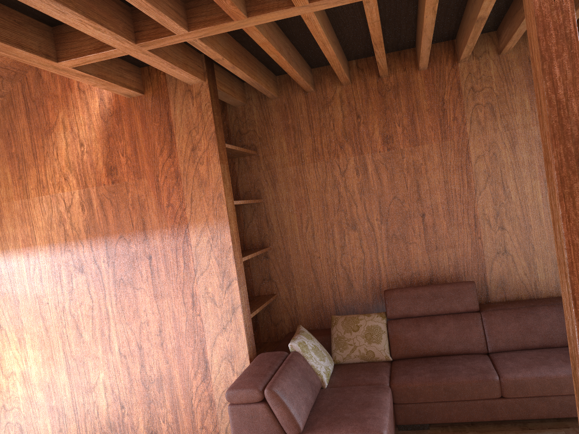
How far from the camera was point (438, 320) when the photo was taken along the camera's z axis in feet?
11.3

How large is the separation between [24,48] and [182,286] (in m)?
1.63

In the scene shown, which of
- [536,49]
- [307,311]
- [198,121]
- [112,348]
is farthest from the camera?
[307,311]

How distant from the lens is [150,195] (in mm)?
3244

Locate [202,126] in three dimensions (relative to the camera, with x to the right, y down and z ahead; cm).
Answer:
(-60, -59, 314)

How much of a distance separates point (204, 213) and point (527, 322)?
2212 millimetres

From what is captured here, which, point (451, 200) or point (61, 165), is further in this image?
point (451, 200)

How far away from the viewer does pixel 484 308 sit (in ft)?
11.4

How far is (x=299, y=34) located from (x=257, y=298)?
77.5 inches

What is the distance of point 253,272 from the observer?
4.01m

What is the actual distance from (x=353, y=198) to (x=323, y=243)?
42cm

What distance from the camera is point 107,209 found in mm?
3315

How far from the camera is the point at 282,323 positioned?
3.98 meters

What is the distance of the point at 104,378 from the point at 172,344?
0.57 metres

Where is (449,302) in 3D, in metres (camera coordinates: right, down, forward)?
(1.05, 0.57, 3.46)

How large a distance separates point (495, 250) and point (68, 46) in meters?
2.99

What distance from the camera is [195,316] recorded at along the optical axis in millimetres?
3224

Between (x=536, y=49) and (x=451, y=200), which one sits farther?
(x=451, y=200)

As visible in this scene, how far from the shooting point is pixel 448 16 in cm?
307

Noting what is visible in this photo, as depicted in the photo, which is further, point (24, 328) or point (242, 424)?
point (24, 328)

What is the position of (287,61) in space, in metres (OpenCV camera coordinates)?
(-0.06, -0.93, 2.95)

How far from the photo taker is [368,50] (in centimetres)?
355

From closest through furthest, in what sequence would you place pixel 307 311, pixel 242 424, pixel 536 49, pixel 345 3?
pixel 536 49, pixel 345 3, pixel 242 424, pixel 307 311
